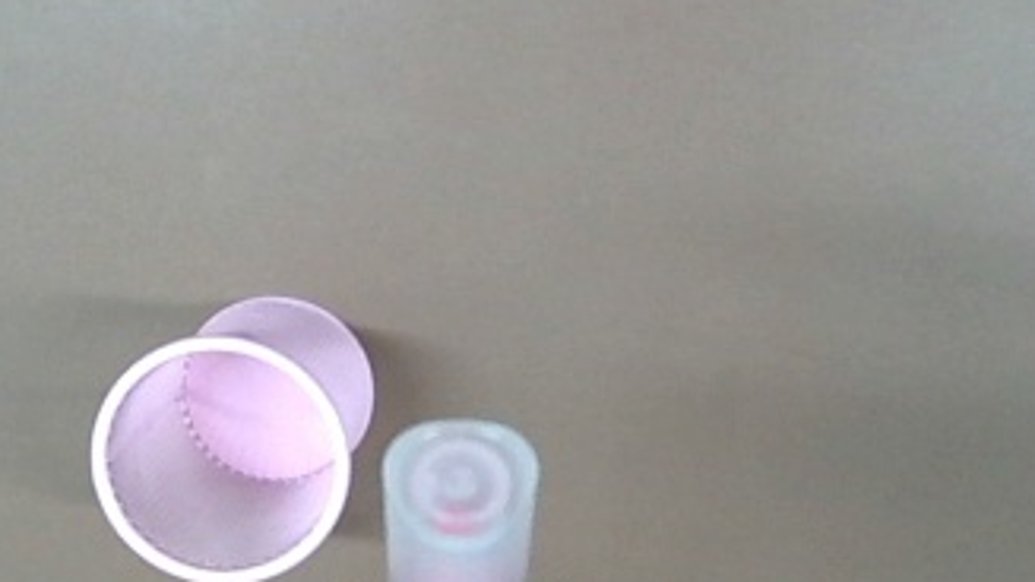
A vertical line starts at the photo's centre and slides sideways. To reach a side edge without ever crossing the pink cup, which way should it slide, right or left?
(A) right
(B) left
A
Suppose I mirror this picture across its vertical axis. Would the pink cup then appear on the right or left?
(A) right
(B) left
A
